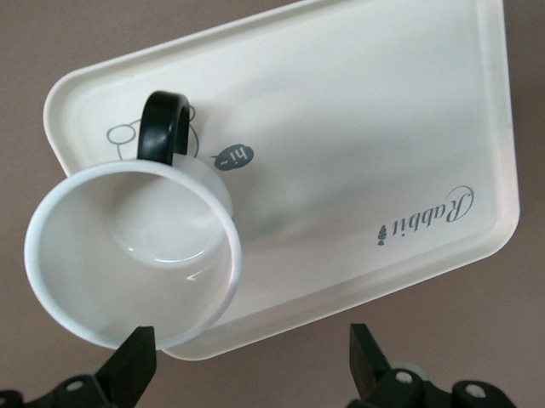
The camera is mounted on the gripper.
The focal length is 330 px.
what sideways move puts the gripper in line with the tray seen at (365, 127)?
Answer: 7.6 cm right.
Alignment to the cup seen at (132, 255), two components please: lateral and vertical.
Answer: 9.1 cm left, then 2.2 cm up.
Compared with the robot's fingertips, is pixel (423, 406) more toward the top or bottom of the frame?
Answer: Bottom.
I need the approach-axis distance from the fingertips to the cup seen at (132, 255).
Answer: 7.1 cm.
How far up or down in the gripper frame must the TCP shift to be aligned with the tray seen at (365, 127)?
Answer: 11.3 cm up.
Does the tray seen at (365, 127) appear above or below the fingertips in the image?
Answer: Above.
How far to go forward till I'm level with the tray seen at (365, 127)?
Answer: 8.5 cm.
